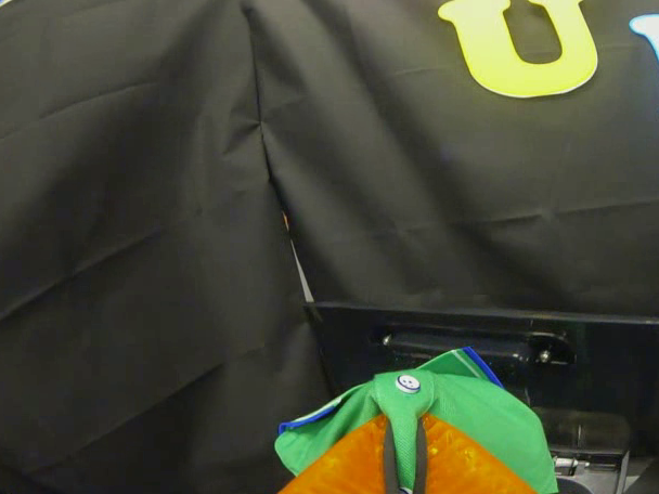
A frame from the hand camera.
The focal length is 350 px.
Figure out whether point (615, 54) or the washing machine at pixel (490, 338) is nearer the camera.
The washing machine at pixel (490, 338)
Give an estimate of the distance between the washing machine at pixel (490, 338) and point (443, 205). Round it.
~52 centimeters
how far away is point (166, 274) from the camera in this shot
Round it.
~71 centimeters
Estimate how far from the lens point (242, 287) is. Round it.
~79 centimeters
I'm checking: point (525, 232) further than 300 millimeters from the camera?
Yes
